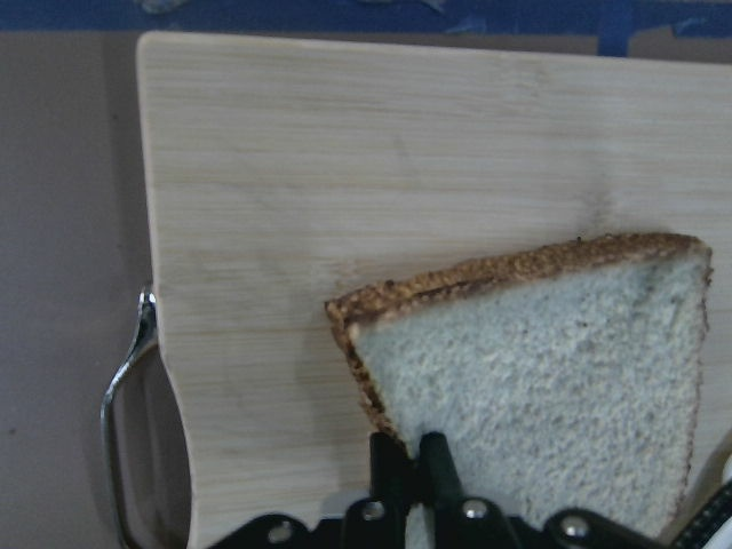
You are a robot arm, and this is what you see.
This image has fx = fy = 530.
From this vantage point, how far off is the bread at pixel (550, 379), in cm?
Close to 15.4cm.
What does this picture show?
A slice of bread lies on a pale wooden board with a metal handle, with black gripper fingers at the bottom edge and blue tape along the top.
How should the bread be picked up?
Grip it gently by the crust so the soft middle doesn't get squashed or torn.
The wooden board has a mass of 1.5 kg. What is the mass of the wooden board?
1.5 kg
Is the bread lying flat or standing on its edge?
It is lying flat.
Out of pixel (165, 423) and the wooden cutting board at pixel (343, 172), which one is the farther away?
The more distant is pixel (165, 423).
